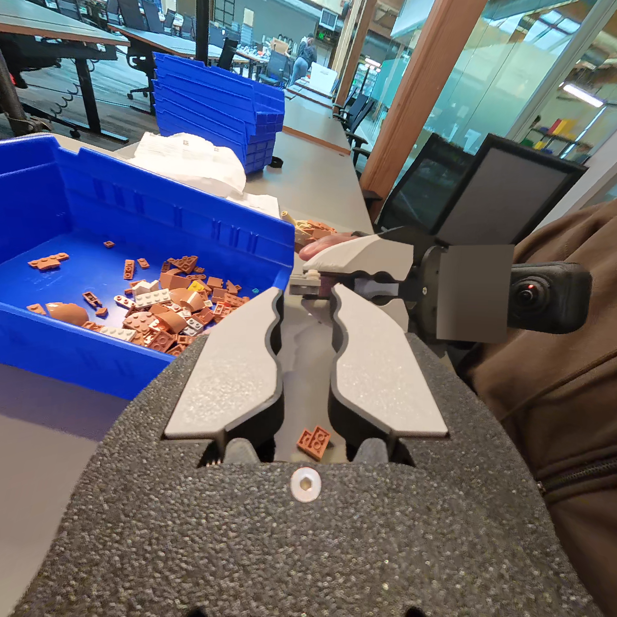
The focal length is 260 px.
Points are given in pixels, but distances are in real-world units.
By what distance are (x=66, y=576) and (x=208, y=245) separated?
0.323 m

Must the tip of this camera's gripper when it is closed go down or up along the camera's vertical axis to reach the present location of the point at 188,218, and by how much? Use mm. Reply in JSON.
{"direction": "up", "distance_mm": 99}

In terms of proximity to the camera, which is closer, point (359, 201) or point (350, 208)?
point (350, 208)

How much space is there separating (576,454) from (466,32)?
1731 millimetres

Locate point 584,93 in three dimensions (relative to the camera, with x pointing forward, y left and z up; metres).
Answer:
(2.987, -3.183, 2.486)

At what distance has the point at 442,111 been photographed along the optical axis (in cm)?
347.4

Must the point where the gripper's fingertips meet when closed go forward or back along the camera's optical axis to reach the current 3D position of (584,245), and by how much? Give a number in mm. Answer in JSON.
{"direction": "forward", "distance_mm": 128}

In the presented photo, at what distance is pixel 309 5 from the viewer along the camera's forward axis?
483.5cm

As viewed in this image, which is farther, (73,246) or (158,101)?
(158,101)

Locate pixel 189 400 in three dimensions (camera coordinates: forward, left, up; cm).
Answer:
(7.0, 3.2, -2.5)

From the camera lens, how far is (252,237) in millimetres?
313

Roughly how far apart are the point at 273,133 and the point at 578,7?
4.471 metres

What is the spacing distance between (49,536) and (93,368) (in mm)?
96

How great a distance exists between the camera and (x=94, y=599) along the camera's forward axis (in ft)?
0.122

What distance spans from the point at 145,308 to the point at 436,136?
1734 mm

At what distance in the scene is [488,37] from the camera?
10.705 ft

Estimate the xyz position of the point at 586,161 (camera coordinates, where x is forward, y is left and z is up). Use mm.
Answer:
(1652, -1777, 938)

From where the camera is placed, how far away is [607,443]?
198mm

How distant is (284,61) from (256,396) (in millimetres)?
6719

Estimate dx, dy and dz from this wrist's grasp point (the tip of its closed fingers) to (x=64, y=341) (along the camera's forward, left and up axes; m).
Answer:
(0.006, 0.141, -0.029)

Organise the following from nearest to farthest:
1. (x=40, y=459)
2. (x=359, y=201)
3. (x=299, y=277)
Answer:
(x=299, y=277) → (x=40, y=459) → (x=359, y=201)

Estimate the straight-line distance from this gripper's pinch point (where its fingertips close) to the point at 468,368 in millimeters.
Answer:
328

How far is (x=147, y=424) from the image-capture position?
6.4 cm

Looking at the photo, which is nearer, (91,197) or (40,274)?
(40,274)

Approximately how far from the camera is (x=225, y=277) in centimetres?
35.0

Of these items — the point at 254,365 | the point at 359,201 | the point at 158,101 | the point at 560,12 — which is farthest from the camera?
the point at 560,12

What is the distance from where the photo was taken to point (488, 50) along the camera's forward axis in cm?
298.4
